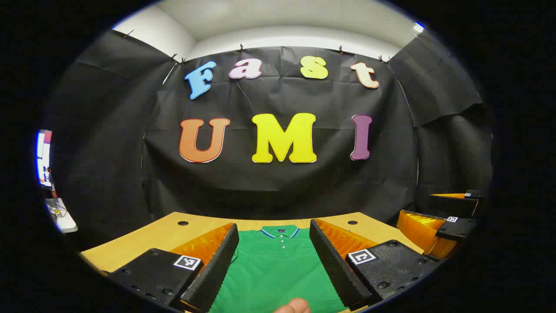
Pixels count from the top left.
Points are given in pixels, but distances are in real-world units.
Operator: Length of the straight line joining pixel (221, 200) and pixel (326, 79)?
Robot: 101.5 centimeters
Operator: Length of the straight line joining pixel (332, 201) and pixel (373, 155)?
Robot: 39.7 centimeters
Operator: Length of the straight line joining pixel (343, 203) and pixel (289, 57)?
Robot: 110.0 centimeters
